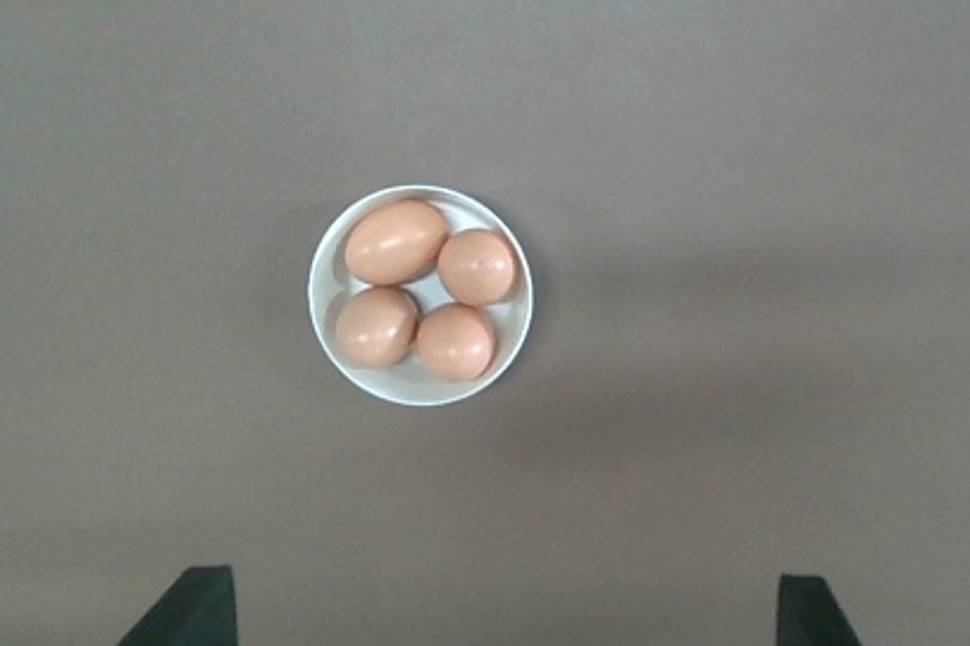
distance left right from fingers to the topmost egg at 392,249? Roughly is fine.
Left: 84 millimetres
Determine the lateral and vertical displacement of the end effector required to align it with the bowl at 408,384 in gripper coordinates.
Left: 77 millimetres and down: 48 millimetres
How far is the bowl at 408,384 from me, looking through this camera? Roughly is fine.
502 millimetres
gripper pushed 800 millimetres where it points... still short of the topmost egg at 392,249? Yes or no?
No
